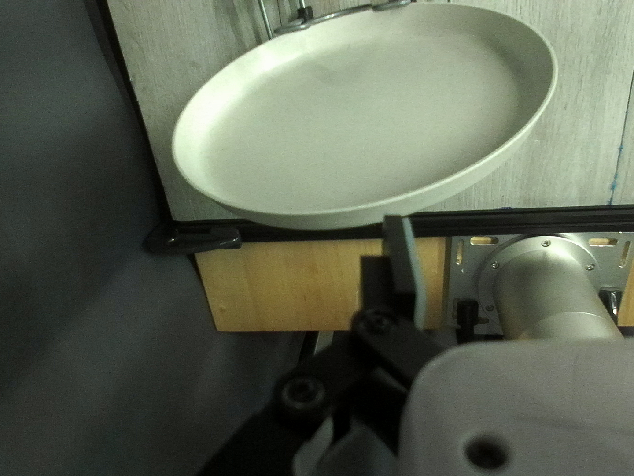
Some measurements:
Between the plate at pixel [371, 115] and the wooden side board at pixel [292, 287], the object deeper in the scene is the wooden side board.
In this image, the depth of pixel [194, 116] is roughly 352 mm.
The distance separating the plate at pixel [371, 115] and the wooden side board at pixel [292, 287] is roughly 283 mm.
The difference in camera distance, pixel [168, 333] minus pixel [436, 139], is 244 mm.
